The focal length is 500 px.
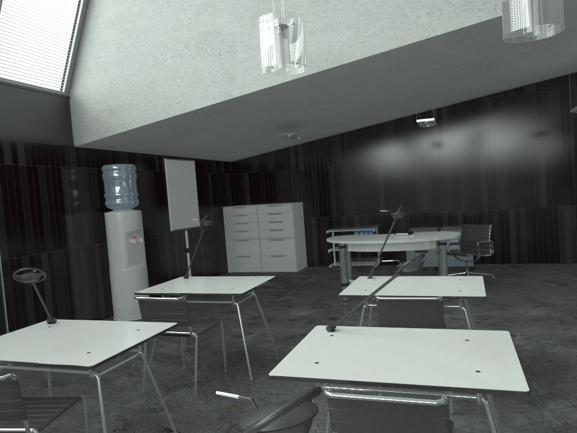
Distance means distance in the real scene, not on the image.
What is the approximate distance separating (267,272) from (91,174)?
3.73 meters

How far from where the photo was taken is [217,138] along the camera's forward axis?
22.1 ft

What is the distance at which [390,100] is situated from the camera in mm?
6650

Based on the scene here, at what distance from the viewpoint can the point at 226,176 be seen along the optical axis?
357 inches

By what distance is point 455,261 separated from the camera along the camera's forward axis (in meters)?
7.60

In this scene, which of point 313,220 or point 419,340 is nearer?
point 419,340

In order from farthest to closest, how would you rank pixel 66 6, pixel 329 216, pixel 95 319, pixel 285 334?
pixel 329 216 > pixel 95 319 > pixel 66 6 > pixel 285 334

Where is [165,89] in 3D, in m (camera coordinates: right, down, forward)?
(-1.26, -1.30, 5.10)

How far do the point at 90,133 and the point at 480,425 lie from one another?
15.2ft

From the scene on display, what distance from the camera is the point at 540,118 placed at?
763 cm

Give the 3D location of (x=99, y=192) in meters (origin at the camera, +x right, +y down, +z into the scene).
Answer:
(-2.21, -0.28, 5.83)

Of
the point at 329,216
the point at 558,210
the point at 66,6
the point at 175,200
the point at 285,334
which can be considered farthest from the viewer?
the point at 329,216

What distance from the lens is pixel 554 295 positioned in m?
5.63

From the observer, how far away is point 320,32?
15.0 ft

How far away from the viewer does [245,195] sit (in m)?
9.26

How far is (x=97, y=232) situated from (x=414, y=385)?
15.9 feet

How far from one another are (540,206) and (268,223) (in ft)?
14.1

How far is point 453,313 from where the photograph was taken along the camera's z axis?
512 cm

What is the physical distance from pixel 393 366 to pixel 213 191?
694 centimetres

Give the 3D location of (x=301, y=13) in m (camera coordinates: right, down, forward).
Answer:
(0.12, -1.88, 4.64)

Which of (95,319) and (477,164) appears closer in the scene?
(95,319)

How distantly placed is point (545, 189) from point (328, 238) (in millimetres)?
3794

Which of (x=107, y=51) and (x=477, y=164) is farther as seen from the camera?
(x=477, y=164)
